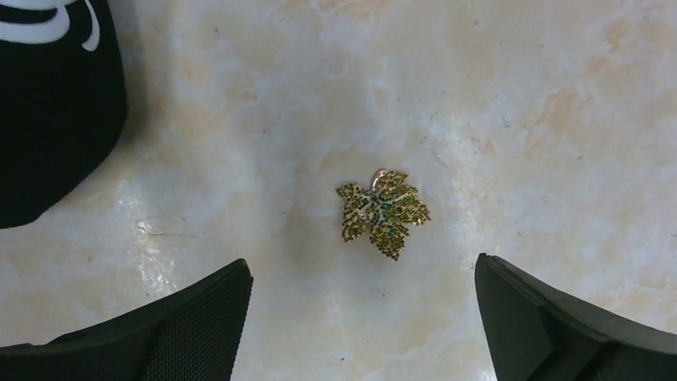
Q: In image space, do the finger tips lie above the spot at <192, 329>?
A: Yes.
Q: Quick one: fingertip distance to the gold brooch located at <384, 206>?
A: 4.7 centimeters from the fingertips.
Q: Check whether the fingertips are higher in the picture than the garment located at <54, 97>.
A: No.
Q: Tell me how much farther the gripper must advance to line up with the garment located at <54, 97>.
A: I'd say 2.6 centimeters.
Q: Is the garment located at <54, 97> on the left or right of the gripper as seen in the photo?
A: Left.
